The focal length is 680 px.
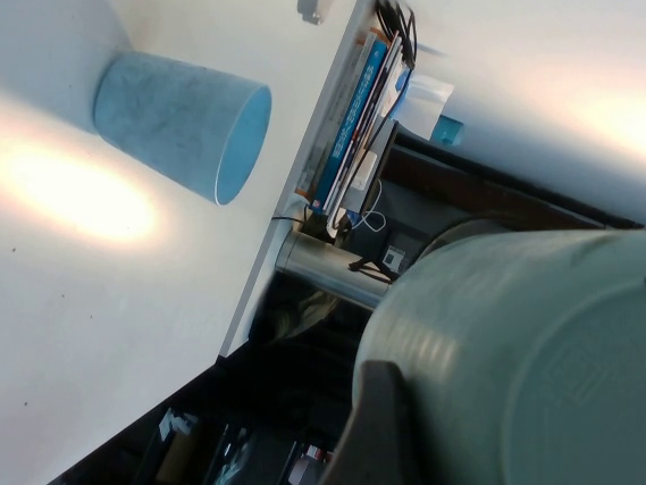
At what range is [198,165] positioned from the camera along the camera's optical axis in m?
0.398

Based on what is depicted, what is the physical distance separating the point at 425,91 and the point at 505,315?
4.325 feet

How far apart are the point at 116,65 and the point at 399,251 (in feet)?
7.323

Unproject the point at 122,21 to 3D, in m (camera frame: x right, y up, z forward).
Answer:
(-0.121, 0.134, 0.416)

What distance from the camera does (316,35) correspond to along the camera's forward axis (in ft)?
2.918

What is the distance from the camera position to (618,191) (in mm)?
2028

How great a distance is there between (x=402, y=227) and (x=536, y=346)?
2.617 metres

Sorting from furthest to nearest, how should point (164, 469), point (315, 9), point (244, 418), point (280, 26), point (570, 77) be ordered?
point (164, 469) > point (244, 418) > point (570, 77) > point (280, 26) > point (315, 9)

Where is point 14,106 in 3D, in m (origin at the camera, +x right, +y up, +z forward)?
(-0.155, 0.068, 0.347)

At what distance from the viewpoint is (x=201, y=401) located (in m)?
1.735

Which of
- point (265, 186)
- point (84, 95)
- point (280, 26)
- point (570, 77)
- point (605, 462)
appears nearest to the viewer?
point (605, 462)

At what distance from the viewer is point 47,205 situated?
409 mm

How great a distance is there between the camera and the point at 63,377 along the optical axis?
518mm

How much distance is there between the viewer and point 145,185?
0.537 m

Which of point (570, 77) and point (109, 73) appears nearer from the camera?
point (109, 73)

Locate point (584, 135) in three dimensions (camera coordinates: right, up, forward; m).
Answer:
(0.566, 0.232, 1.497)

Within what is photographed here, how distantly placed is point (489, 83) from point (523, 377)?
137.8 centimetres

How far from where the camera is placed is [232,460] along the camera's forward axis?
2258mm

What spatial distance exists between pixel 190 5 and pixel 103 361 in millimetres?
301

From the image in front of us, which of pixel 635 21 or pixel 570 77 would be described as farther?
pixel 570 77

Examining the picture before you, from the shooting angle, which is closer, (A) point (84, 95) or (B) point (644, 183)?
(A) point (84, 95)

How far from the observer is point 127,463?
2.149 metres
